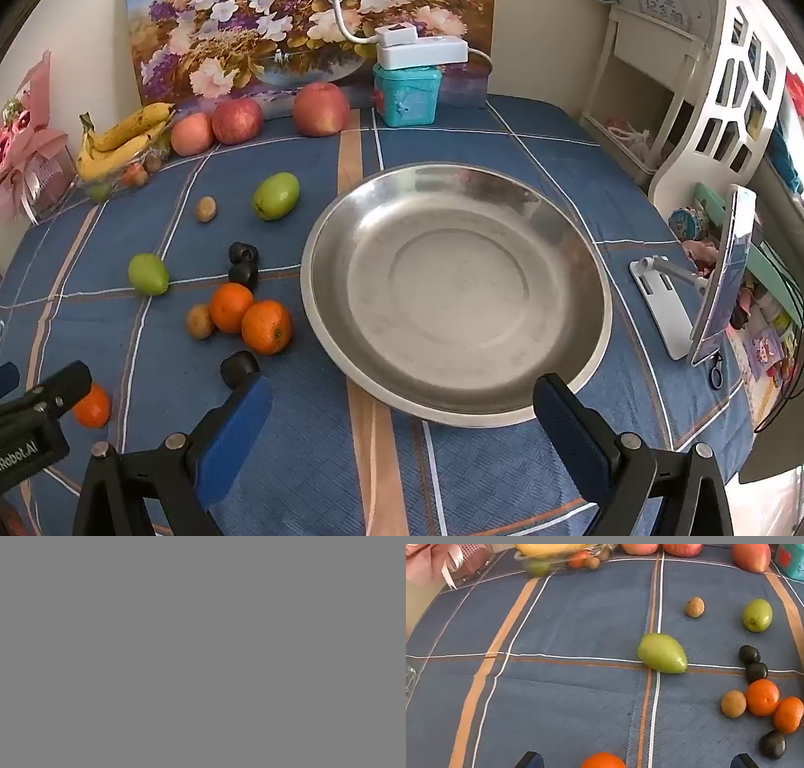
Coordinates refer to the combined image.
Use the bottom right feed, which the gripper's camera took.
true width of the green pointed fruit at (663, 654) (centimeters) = 5.0
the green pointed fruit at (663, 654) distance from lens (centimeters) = 21.2
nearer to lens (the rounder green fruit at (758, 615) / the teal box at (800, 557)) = rounder green fruit
